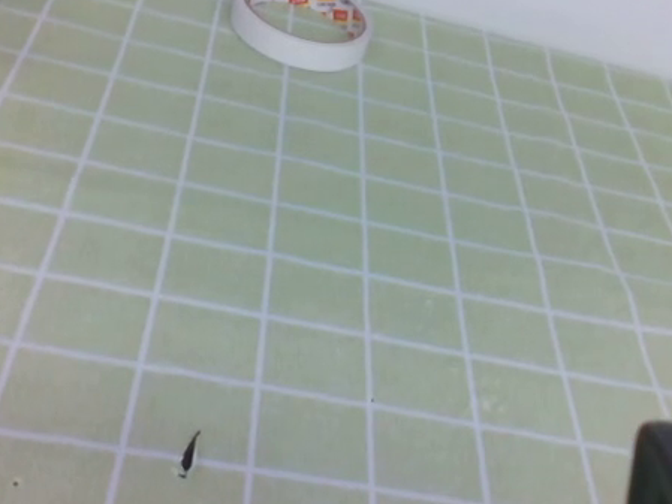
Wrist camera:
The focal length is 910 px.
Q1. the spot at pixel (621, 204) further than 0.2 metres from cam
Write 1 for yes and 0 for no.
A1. 1

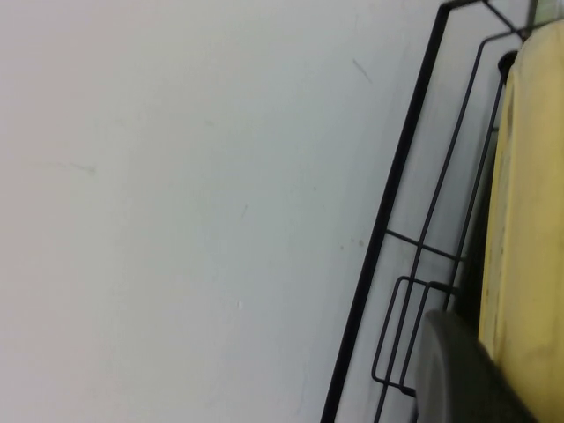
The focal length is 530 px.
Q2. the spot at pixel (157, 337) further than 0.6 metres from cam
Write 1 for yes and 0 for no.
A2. 0

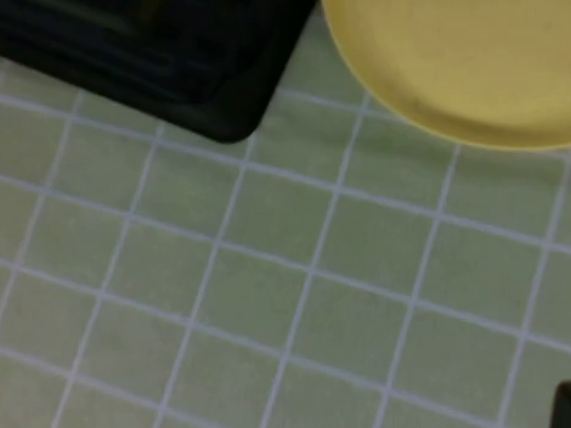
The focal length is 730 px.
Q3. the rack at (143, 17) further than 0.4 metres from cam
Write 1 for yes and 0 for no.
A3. 0

